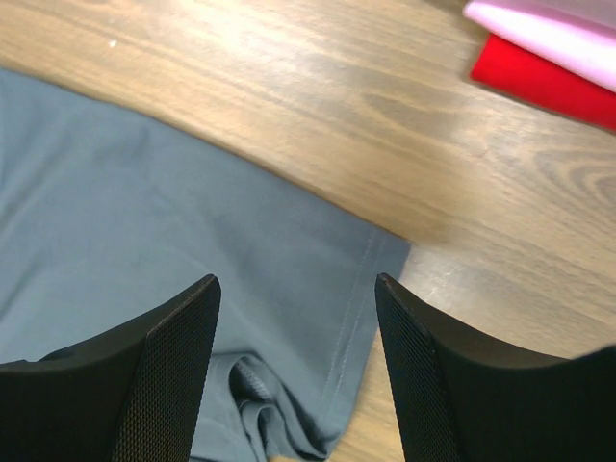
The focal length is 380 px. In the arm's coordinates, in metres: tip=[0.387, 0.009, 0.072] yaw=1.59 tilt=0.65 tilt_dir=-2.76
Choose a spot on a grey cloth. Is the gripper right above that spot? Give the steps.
Grey cloth: pixel (122, 207)
Spot straight below the gripper: (328, 241)
Offset right in the picture ≈ -0.130 m
Offset up in the picture ≈ 0.013 m
Picture right, in the arm's axes = (cos(yaw), sin(yaw)) = (cos(1.59), sin(1.59)) = (-0.019, 1.000)
Picture up, in the arm's axes = (-sin(yaw), cos(yaw)) = (-1.000, -0.019)
Move = offset right · picture right + offset up · picture up = -0.130 · (-0.019, 1.000) + 0.013 · (-1.000, -0.019) = (-0.011, -0.130) m
Goal = tip + move = (0.387, 0.009) + (-0.011, -0.130) = (0.376, -0.121) m
Length of the move = √((-0.011)² + (-0.130)²) = 0.130 m
Lined up (within 0.02 m)? 0.130 ≥ 0.02, so no
